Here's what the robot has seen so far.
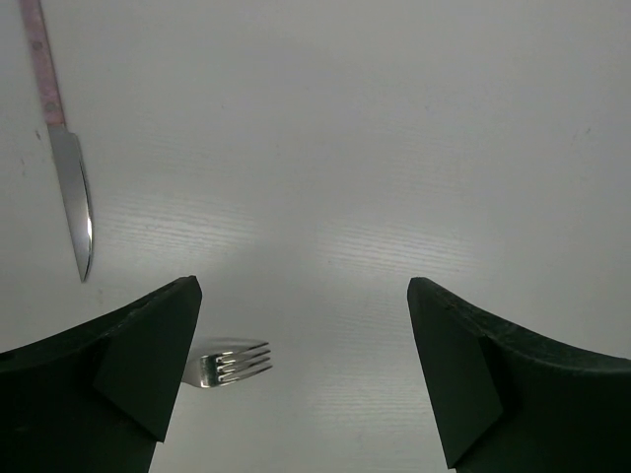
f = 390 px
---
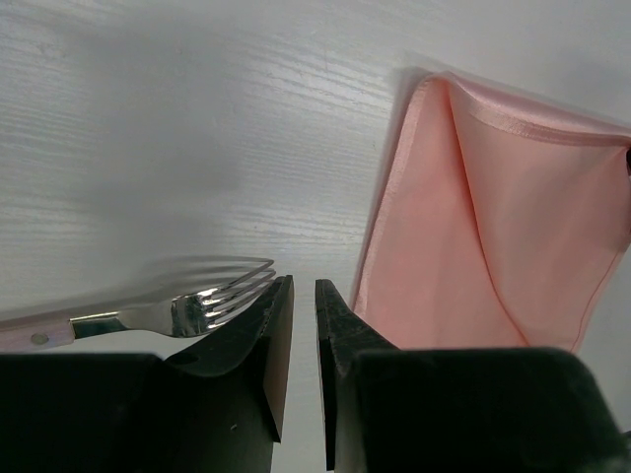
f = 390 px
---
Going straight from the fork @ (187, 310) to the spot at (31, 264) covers seventy millimetres.
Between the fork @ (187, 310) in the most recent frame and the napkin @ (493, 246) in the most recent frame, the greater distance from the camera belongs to the napkin.
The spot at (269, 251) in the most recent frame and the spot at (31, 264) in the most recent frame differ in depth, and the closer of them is the spot at (31, 264) in the most recent frame.
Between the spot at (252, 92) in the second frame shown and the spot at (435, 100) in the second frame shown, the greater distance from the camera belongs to the spot at (435, 100) in the second frame shown.
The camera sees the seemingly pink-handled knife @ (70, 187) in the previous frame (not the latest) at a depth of two hundred eighty-seven millimetres.
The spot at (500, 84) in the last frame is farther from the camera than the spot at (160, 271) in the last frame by thirty-nine millimetres.
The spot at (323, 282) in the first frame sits three hundred twenty-six millimetres from the camera.
